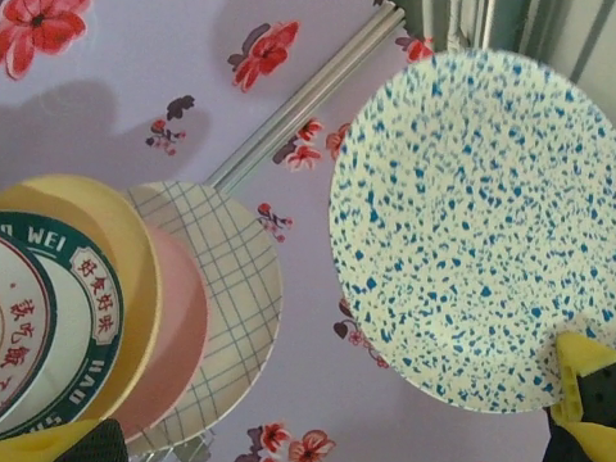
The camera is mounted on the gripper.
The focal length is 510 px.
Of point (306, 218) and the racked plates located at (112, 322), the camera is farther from point (306, 218).
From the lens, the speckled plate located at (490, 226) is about 346 millimetres away.
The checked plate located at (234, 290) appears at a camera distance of 455 millimetres.
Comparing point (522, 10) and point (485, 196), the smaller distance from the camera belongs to point (485, 196).
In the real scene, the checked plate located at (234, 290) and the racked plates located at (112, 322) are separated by 129 millimetres, point to point.
